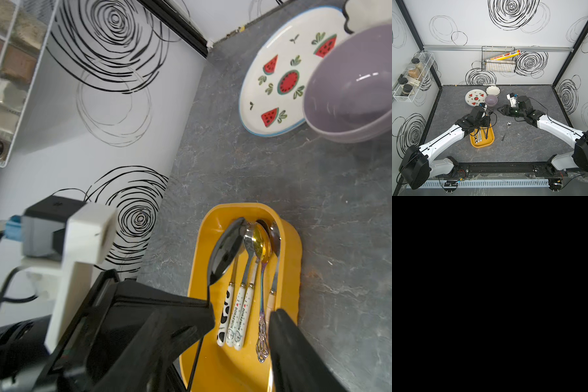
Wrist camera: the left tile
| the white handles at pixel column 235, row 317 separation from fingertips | 26 centimeters |
